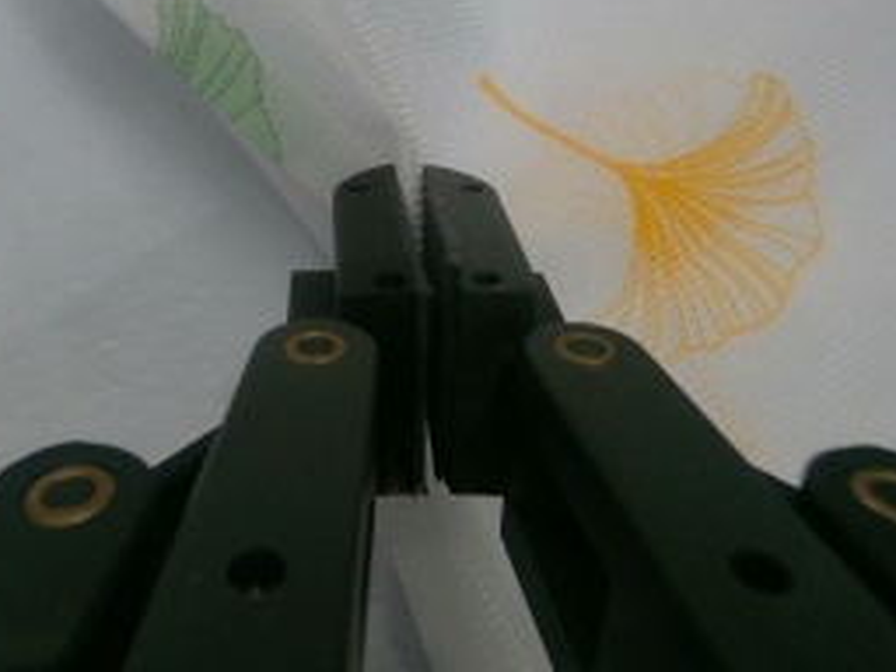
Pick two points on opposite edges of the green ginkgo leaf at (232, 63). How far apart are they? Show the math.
Real span ≈ 1.1 cm
Endpoints: (204, 93), (250, 45)
Span in the image = √((250 − 204)² + (93 − 45)²) = 66 px
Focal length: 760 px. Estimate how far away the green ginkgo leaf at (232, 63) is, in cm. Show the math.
Distance from the camera = focal length × real span ÷ span in the image = 760 × 1.1 ÷ 66 = 12.7 cm
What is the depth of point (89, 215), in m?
0.120
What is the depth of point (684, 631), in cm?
4.7
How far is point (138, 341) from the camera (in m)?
0.113
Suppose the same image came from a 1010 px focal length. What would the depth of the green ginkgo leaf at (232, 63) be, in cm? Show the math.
Distance from the camera = focal length × real span ÷ span in the image = 1010 × 1.1 ÷ 66 = 16.8 cm
